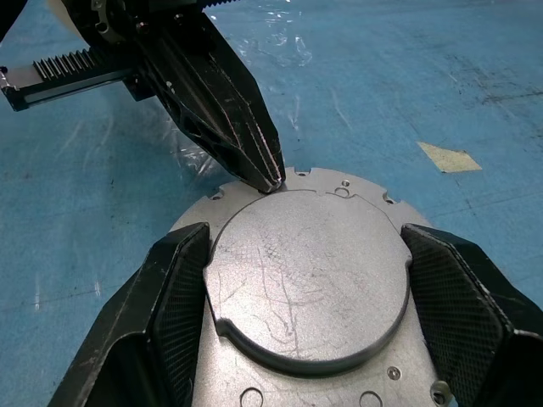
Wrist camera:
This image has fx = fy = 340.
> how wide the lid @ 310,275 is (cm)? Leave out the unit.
5.0
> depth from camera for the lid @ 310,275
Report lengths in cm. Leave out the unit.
8.5
